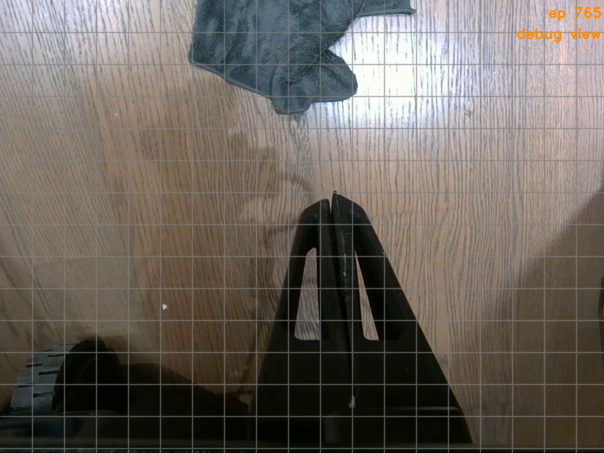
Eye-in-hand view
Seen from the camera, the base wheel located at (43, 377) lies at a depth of 44.3 centimetres.
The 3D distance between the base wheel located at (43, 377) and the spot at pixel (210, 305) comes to 20.2 centimetres.
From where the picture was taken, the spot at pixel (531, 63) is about 45.6 centimetres away.
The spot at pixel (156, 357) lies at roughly 55.7 centimetres from the camera.
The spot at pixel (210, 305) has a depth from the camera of 53.4 centimetres.
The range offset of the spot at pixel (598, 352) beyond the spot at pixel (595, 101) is 10.2 centimetres.
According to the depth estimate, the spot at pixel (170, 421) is 46.9 centimetres from the camera.
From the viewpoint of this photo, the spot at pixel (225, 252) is 51.2 centimetres away.
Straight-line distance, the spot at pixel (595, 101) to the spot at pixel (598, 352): 35.0 centimetres.
